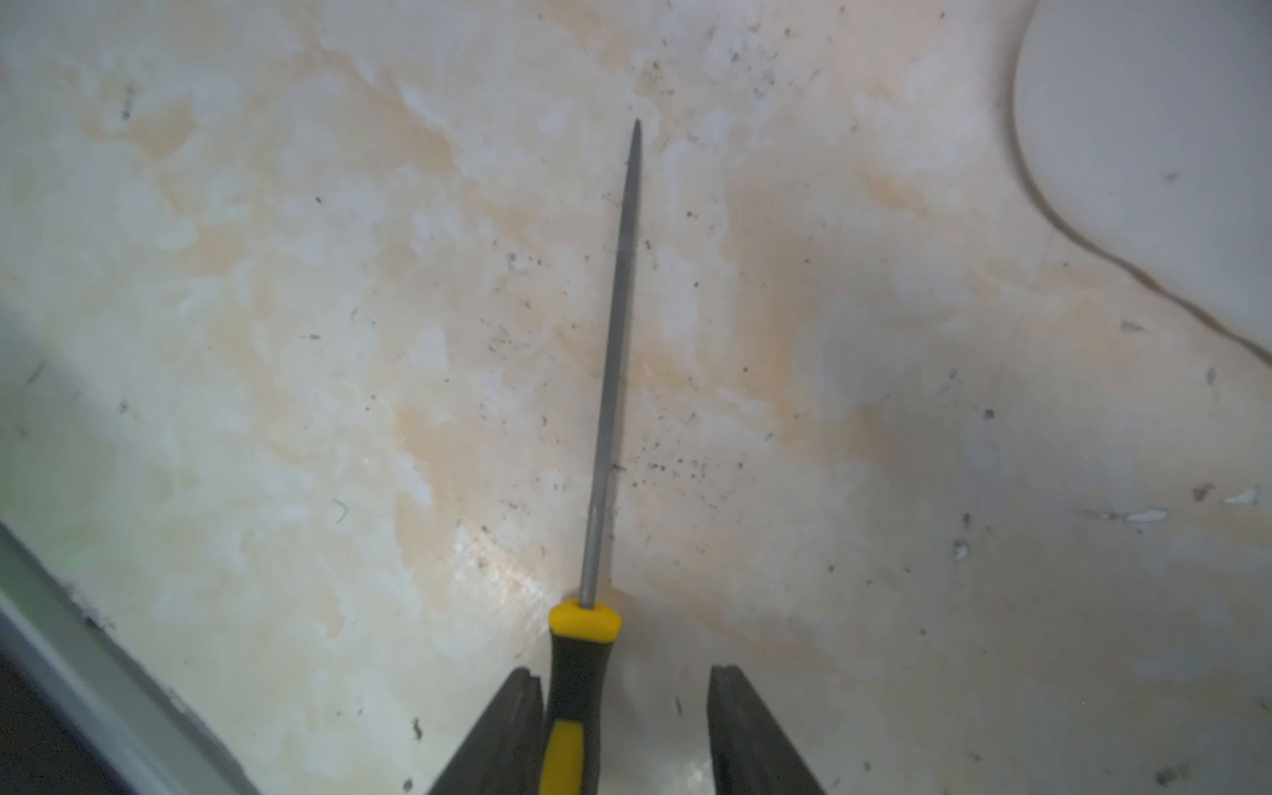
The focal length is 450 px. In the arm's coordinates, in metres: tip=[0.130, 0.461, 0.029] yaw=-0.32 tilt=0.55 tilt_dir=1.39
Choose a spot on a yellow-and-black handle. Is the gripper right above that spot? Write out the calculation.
Yellow-and-black handle: pixel (585, 631)
Spot straight below the gripper: (635, 642)
Offset right in the image ≈ -0.011 m
Offset up in the image ≈ 0.004 m
Image right, in the arm's axes = (cos(yaw), sin(yaw)) = (cos(-0.32), sin(-0.32)) = (0.949, -0.315)
Image up, in the arm's axes = (-sin(yaw), cos(yaw)) = (0.315, 0.949)
Move = offset right × image right + offset up × image up = -0.011 × (0.949, -0.315) + 0.004 × (0.315, 0.949) = (-0.009, 0.007) m
Goal = tip + move = (0.130, 0.461) + (-0.009, 0.007) = (0.121, 0.468) m
Distance to move = √((-0.009)² + 0.007²) = 0.011 m
Lined up (within 0.02 m)? 0.011 < 0.02, so yes
